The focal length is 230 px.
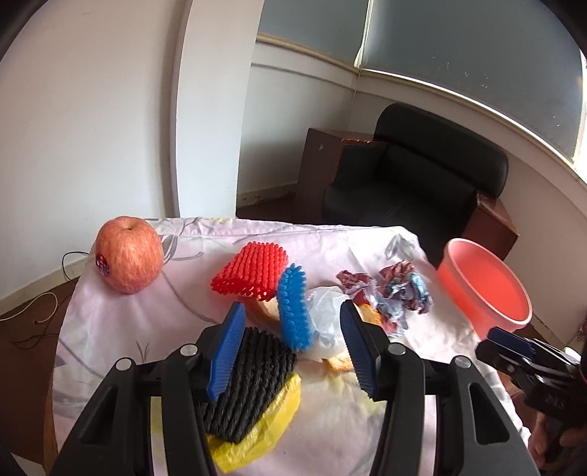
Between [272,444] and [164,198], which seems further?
[164,198]

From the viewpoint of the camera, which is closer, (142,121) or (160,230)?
(160,230)

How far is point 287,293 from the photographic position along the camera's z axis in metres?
0.140

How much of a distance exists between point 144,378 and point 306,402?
0.484 ft

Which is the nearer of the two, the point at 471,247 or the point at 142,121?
the point at 471,247

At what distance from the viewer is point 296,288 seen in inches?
5.65

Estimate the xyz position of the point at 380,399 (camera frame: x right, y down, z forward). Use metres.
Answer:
(0.029, 0.054, 0.060)

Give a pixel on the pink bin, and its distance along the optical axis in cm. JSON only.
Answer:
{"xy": [488, 285], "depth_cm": 36.1}

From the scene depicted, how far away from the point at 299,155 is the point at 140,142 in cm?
101.6

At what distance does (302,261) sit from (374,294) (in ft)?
0.362

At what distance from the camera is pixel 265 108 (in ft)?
3.615

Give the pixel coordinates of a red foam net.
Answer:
(252,271)

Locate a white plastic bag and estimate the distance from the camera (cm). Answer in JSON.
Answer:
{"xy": [325, 319], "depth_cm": 16.6}

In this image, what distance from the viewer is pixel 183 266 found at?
25.8 cm

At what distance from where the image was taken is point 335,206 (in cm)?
89.9

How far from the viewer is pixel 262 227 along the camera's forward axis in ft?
1.071

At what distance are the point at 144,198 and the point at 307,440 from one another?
0.976 m

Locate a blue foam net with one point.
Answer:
(293, 308)

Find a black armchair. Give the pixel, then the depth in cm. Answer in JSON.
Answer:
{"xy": [420, 173], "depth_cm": 103.8}

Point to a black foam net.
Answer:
(253, 379)

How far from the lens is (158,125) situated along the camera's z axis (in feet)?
2.263

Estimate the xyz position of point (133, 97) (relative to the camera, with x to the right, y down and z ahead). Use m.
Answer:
(-0.560, -0.502, 0.559)

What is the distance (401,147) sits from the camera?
111.9 cm
